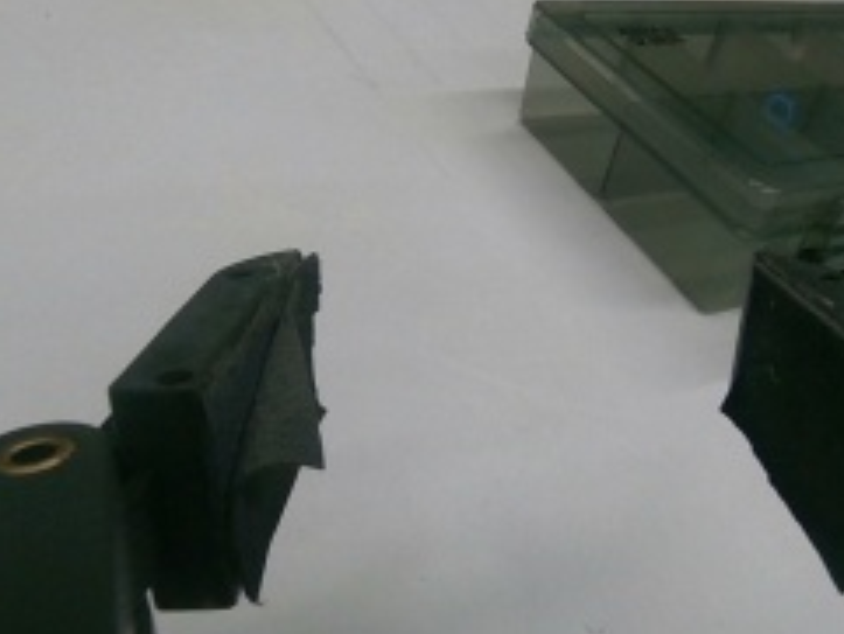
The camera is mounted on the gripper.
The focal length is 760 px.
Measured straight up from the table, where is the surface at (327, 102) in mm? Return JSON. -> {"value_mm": 0}
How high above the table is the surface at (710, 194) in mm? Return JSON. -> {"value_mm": 38}
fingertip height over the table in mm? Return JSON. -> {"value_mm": 76}
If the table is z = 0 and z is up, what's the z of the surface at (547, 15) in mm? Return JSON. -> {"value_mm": 46}
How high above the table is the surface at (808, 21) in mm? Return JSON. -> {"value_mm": 42}
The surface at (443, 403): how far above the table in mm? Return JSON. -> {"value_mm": 0}
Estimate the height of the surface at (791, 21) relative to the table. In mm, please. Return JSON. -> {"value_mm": 42}
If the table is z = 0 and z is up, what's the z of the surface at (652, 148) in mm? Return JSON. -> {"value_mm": 36}
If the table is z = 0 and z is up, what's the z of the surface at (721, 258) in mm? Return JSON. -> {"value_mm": 22}
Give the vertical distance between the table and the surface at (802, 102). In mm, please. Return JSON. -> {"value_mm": 39}
